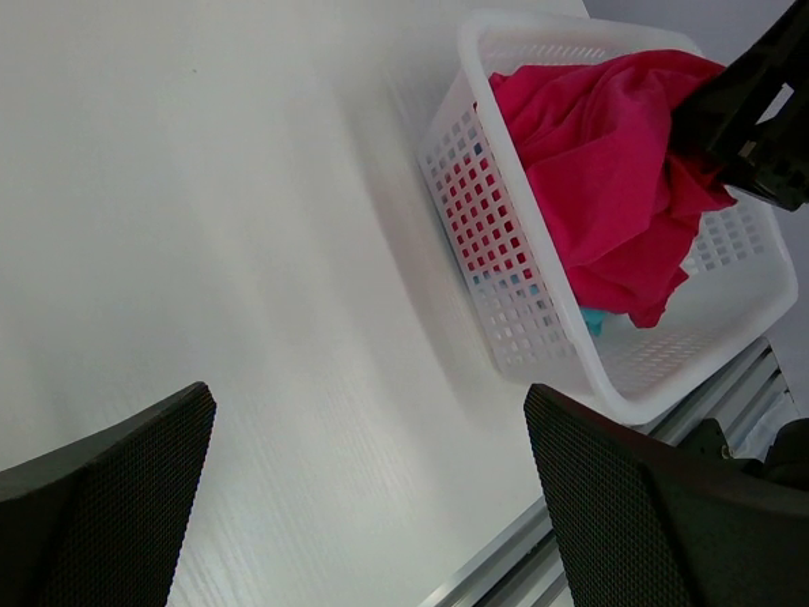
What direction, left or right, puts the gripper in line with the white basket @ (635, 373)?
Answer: right
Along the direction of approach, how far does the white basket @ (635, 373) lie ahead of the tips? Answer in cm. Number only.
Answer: 13.0
